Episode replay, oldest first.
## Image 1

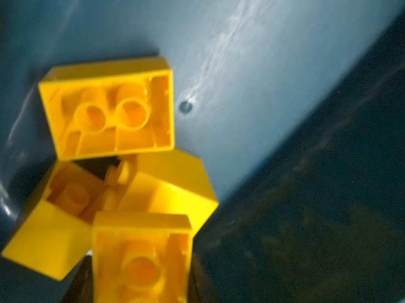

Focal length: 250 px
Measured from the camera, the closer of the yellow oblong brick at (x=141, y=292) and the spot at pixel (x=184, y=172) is the yellow oblong brick at (x=141, y=292).
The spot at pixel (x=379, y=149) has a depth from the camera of 13 centimetres.
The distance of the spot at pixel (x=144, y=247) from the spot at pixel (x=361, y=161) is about 11 centimetres.
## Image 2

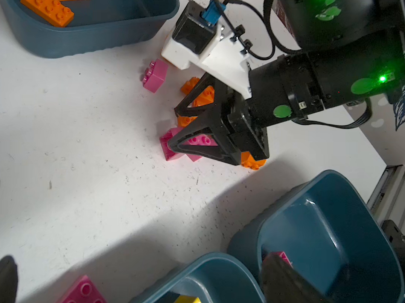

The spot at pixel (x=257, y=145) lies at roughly 26 centimetres from the camera.
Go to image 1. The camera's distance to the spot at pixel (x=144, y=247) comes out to 7 centimetres.
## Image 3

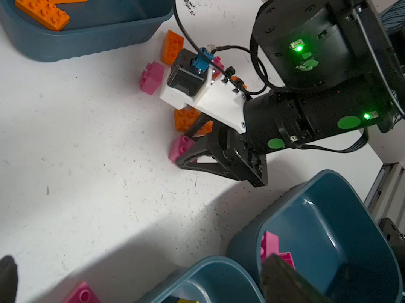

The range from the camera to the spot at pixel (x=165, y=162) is 34 centimetres.
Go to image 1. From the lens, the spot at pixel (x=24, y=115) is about 10 centimetres away.
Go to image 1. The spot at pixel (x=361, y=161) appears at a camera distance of 14 centimetres.
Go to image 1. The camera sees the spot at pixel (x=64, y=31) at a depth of 9 centimetres.
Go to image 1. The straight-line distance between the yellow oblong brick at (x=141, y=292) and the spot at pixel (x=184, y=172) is 5 centimetres.
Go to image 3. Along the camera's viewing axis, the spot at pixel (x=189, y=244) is 32 centimetres out.
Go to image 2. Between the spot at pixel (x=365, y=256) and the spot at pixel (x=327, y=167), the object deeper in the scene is the spot at pixel (x=327, y=167).
